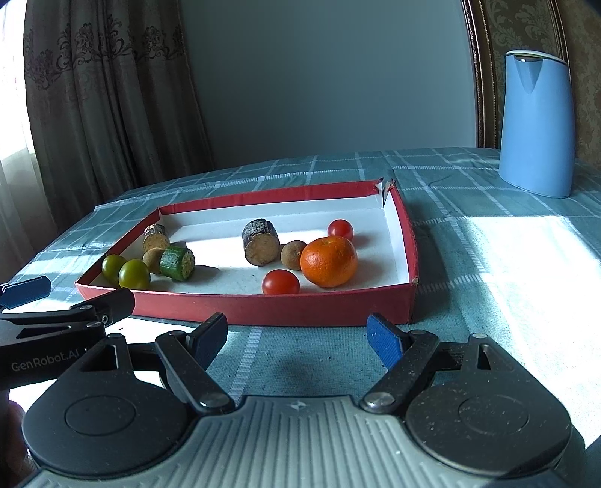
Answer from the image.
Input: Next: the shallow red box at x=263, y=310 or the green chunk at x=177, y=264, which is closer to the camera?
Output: The shallow red box.
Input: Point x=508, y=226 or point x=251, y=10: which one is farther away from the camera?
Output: Point x=251, y=10.
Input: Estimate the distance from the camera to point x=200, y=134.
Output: About 126.8 centimeters.
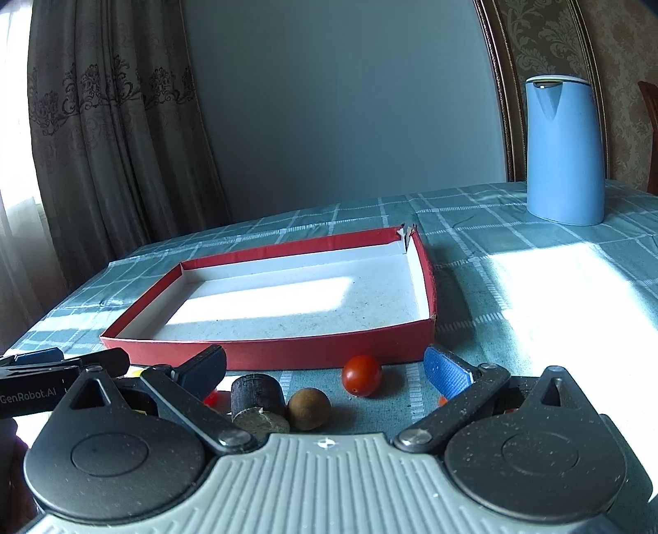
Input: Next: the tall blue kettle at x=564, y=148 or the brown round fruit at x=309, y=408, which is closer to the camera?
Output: The brown round fruit.
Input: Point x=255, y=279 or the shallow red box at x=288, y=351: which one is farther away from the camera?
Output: Point x=255, y=279.
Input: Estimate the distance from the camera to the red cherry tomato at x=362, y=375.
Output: About 18.2 centimeters.
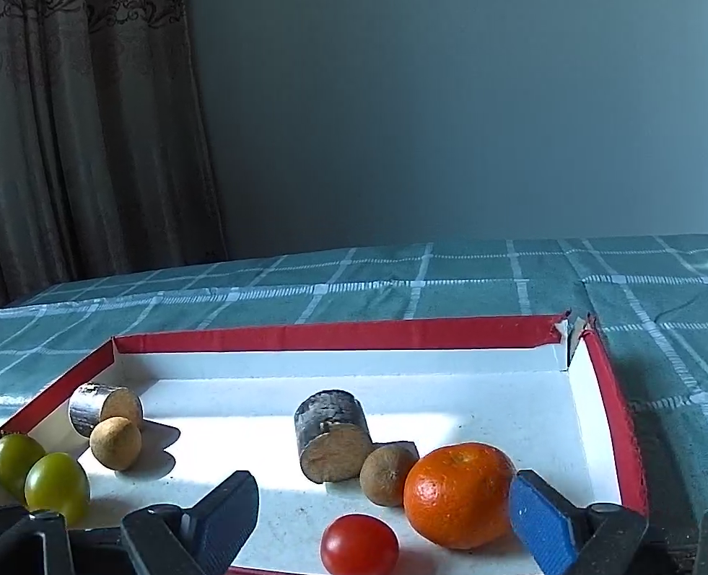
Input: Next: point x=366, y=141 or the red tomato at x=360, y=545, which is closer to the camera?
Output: The red tomato at x=360, y=545.
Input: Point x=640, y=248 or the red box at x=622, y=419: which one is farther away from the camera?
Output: Point x=640, y=248.
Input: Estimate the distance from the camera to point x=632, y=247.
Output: About 53.9 centimeters.
